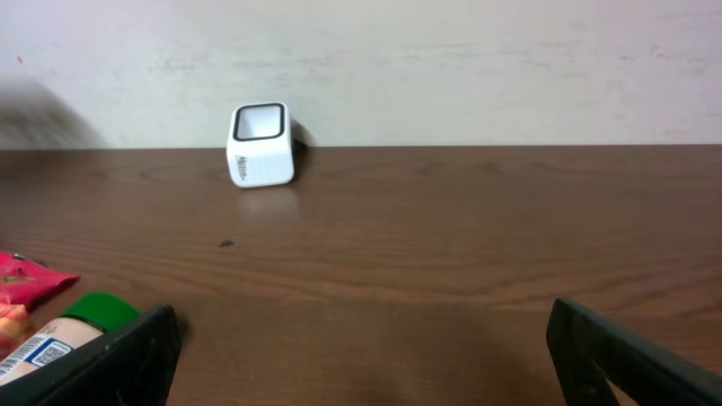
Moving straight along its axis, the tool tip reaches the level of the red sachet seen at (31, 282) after 8.3 in.
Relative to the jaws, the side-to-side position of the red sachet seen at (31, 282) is 12.4 in left.
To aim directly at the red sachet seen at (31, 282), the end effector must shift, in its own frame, down.
